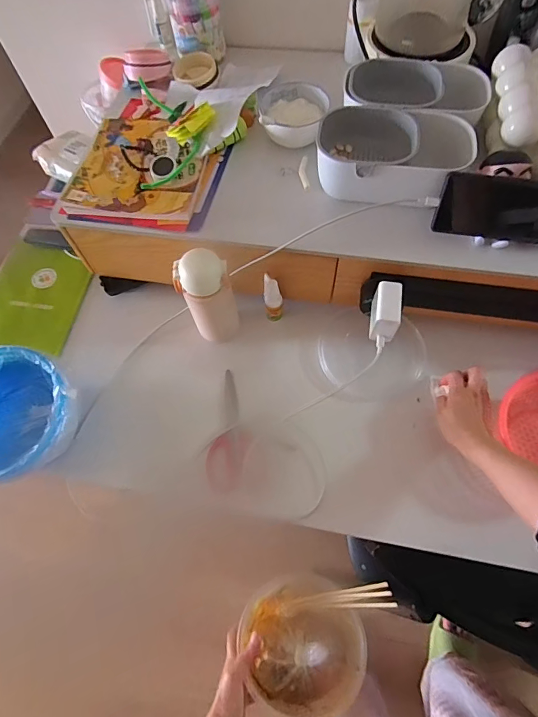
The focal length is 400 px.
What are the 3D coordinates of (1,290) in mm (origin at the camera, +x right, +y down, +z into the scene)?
(-502, -128, 748)

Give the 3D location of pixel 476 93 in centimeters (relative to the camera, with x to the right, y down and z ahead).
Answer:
(31.2, -39.9, 59.9)

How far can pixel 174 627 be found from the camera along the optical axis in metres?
1.20

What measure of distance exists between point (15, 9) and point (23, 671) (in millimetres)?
1697

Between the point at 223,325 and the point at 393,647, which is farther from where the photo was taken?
the point at 393,647

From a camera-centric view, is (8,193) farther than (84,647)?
Yes

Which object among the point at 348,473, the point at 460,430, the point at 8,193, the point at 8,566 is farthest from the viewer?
the point at 8,193

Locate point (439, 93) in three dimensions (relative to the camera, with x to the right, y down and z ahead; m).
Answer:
(0.255, -0.397, 0.597)

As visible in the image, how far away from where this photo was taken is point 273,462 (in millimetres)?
592

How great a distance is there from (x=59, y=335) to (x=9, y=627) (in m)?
1.06

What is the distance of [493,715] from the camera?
615mm

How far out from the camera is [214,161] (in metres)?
0.65

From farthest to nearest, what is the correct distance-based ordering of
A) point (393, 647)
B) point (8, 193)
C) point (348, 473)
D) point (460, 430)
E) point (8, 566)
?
point (8, 193)
point (8, 566)
point (393, 647)
point (348, 473)
point (460, 430)

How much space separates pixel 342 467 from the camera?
59.9 centimetres

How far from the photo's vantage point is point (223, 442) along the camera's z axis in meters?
0.61

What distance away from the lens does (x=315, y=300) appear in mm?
673

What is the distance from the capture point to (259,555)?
3.922ft

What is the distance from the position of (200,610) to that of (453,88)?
4.659ft

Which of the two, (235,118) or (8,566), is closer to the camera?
(235,118)

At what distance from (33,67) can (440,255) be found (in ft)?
3.30

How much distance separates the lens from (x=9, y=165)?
1816 millimetres

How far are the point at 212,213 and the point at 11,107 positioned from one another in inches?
77.63

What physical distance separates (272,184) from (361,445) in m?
0.43
